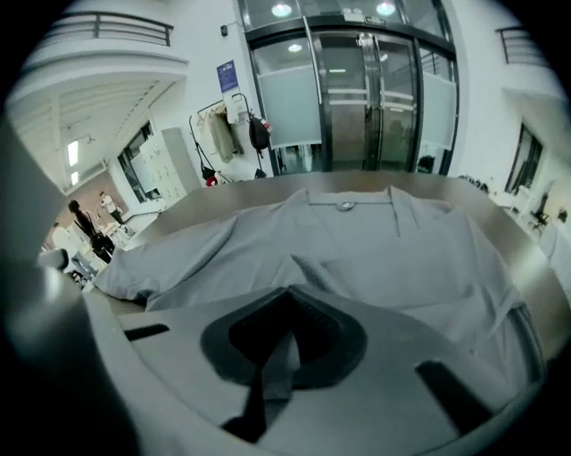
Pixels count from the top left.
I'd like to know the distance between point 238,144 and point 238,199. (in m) 2.07m
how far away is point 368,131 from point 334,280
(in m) 2.48m
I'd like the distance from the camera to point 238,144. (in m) 1.90m
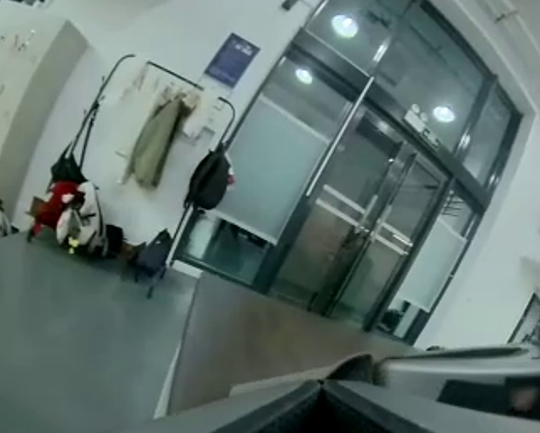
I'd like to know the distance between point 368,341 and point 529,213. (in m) 4.43m
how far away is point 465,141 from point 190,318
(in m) 3.91m
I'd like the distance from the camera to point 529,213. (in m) 2.82m
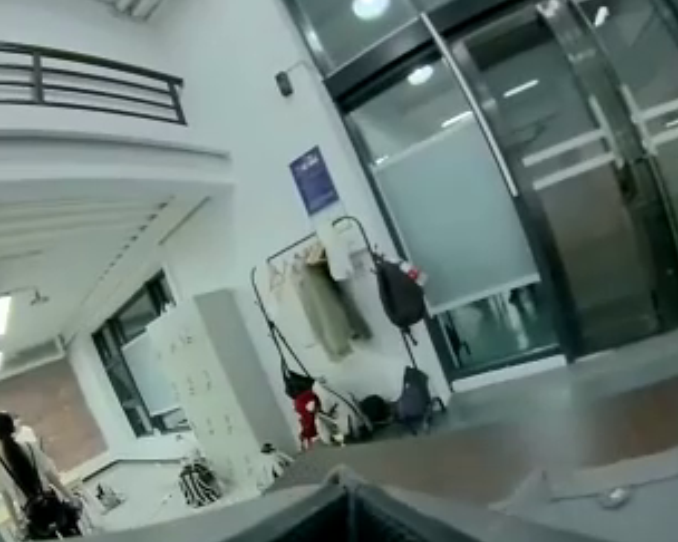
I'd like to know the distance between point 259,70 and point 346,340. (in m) 2.28m
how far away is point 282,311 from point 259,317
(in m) 0.67m
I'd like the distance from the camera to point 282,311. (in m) 2.37m
